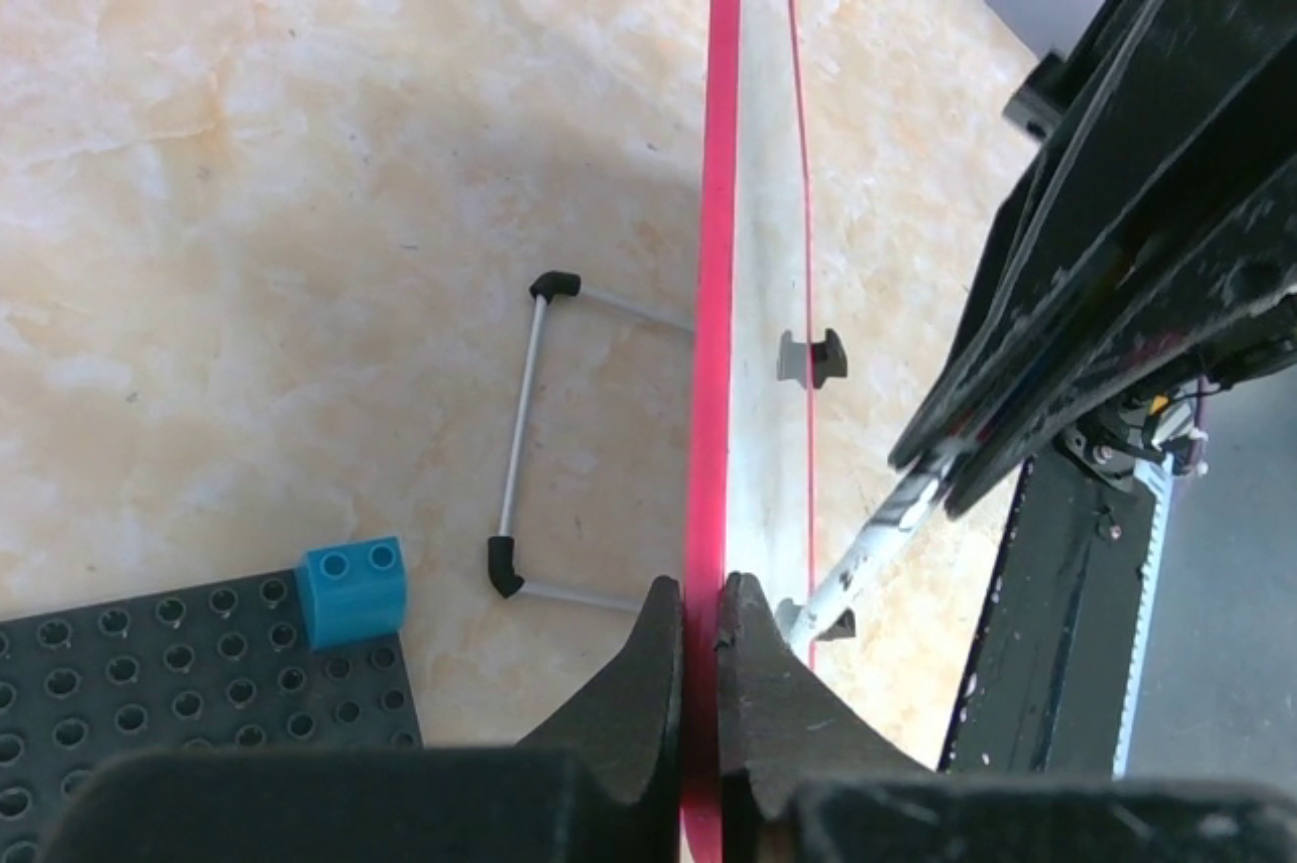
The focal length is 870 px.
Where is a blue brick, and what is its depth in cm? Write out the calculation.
Position in the image: (351, 579)
Endpoints: (301, 603), (405, 582)
Apparent size = √((405 − 301)² + (603 − 582)²) = 106 px
Real size ≈ 3.4 cm
Depth = focal length × real size / apparent size = 870 × 3.4 / 106 = 27.9 cm
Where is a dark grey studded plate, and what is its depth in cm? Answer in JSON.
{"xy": [168, 670], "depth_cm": 28.8}
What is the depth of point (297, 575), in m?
0.308
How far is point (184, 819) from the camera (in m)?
0.033
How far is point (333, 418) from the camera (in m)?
0.350
